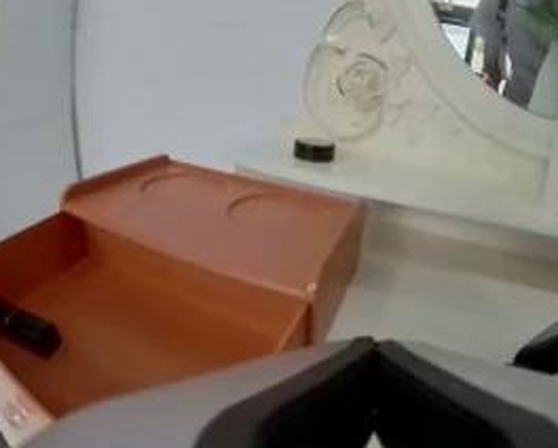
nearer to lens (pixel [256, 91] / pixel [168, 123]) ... pixel [256, 91]
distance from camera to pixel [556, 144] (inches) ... 9.3
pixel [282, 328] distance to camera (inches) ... 8.5
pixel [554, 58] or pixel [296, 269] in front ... pixel [296, 269]
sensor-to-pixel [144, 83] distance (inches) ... 28.7
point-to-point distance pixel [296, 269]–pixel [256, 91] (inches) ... 17.2
